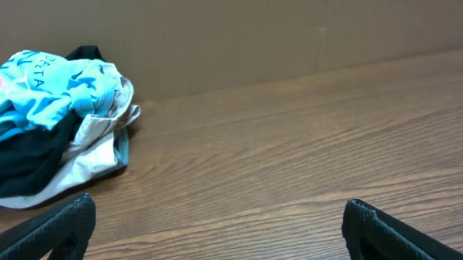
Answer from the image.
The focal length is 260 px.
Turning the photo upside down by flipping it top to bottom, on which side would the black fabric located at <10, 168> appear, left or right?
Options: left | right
left
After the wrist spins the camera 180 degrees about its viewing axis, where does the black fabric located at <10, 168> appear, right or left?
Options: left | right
right
